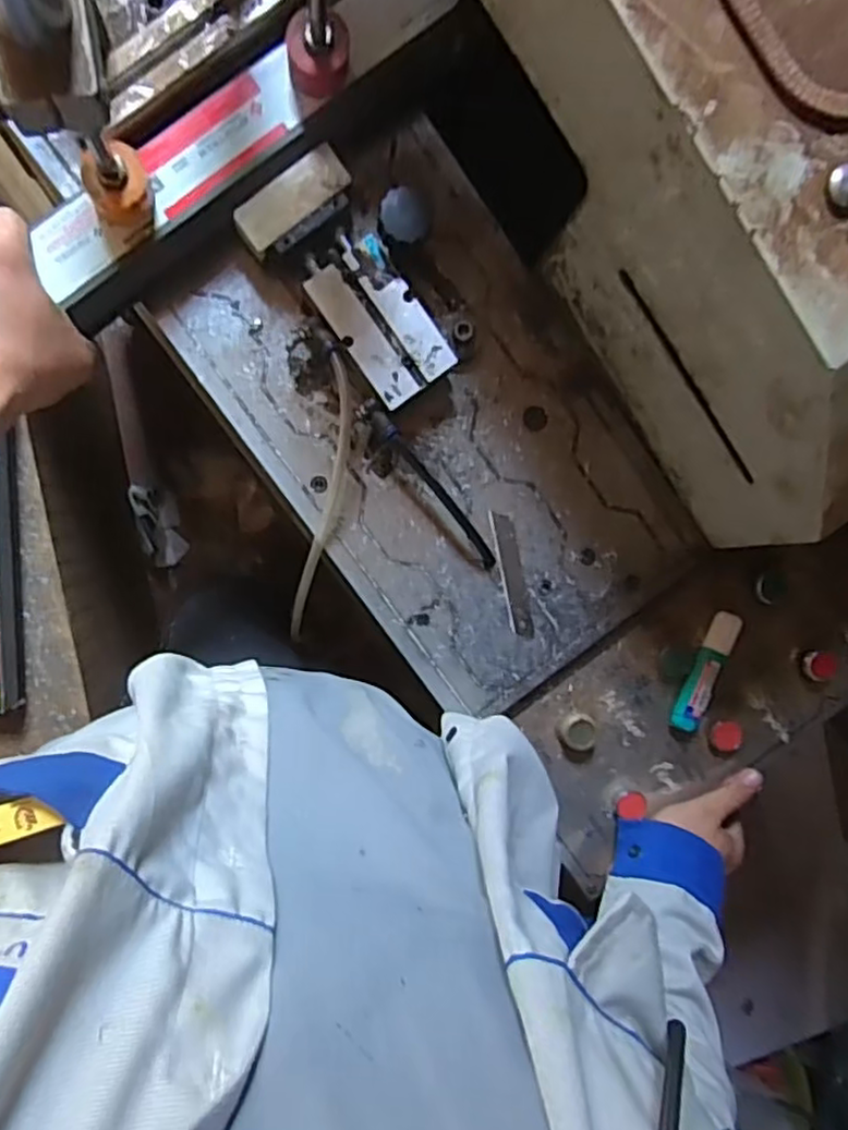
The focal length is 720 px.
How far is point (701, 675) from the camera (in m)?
0.60
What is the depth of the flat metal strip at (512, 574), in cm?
59.2
